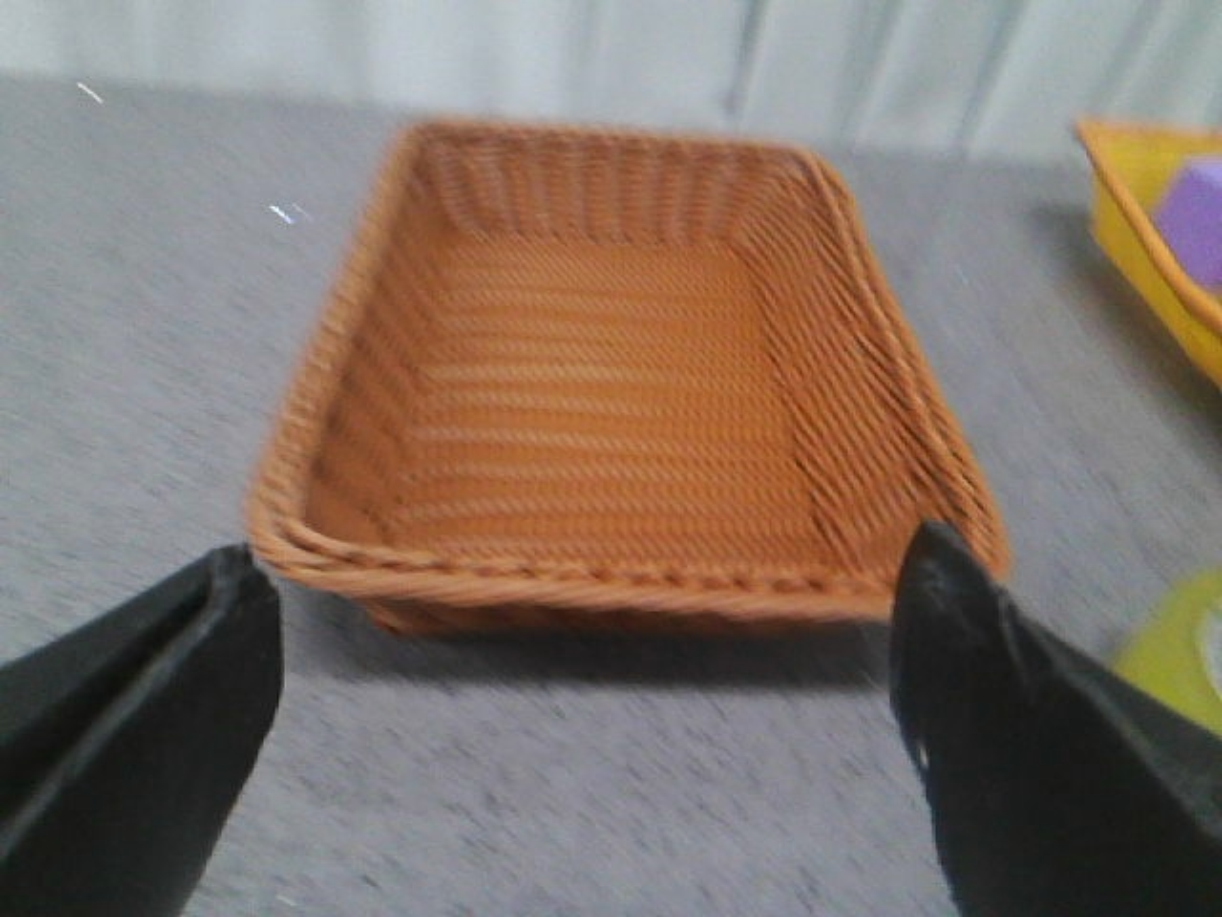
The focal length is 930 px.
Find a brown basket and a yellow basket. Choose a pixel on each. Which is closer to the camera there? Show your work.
Brown basket: pixel (613, 386), depth ≈ 43.9 cm
Yellow basket: pixel (1135, 157), depth ≈ 58.6 cm
Comparison: 43.9 < 58.6
Closer to the camera: brown basket
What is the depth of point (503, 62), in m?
0.68
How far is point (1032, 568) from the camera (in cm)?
39.2
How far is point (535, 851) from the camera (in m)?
0.28
